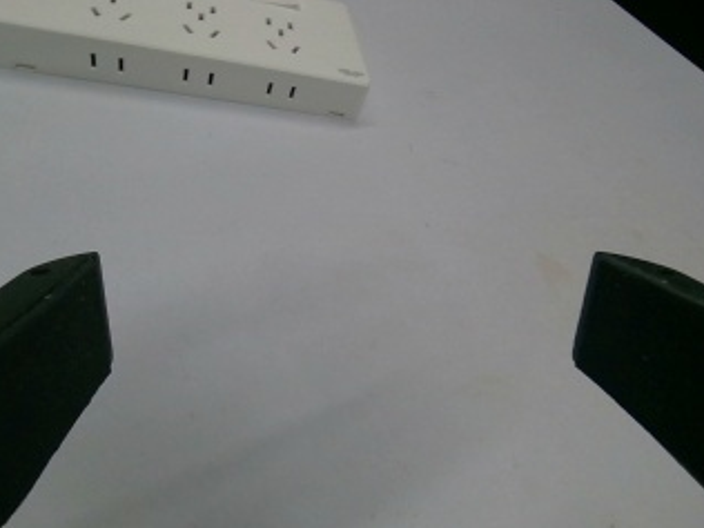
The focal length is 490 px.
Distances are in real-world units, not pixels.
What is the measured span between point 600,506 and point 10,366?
0.212 meters

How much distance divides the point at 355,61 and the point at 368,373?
176 millimetres

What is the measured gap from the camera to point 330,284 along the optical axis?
209 mm

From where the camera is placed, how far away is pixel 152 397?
156 mm

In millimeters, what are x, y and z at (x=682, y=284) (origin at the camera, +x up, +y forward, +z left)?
(-3, 81, -52)

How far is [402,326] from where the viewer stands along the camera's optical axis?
21.0 cm

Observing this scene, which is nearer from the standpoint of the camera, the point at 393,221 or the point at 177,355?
the point at 177,355

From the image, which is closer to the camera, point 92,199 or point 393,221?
point 92,199

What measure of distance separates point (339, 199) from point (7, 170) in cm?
14.4

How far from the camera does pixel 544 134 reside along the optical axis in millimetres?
348

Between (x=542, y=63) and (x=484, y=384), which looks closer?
(x=484, y=384)

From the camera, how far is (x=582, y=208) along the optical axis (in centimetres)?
31.0

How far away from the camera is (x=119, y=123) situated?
21.8cm

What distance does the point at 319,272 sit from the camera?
0.210m

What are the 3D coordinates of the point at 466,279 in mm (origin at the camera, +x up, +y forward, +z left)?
(-8, 240, -55)

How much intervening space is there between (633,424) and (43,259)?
0.840ft

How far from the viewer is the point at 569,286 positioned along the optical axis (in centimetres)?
26.4

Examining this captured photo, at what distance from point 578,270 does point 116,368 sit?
0.235m

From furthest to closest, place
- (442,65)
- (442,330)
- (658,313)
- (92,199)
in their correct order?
(442,65) → (442,330) → (92,199) → (658,313)

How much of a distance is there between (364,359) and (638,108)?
0.380 m

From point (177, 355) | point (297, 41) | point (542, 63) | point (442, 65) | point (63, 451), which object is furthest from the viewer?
point (542, 63)

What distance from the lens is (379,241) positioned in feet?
0.768

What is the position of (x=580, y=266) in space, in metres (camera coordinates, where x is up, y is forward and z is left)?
(-0.001, 0.277, -0.125)
